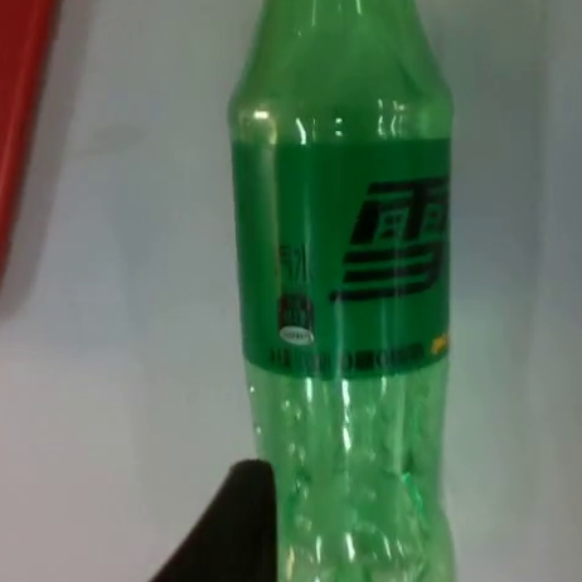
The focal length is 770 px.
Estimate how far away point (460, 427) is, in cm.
26.2
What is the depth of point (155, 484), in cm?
28.3
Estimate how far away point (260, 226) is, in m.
0.20
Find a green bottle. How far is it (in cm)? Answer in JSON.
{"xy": [342, 106], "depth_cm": 19.3}
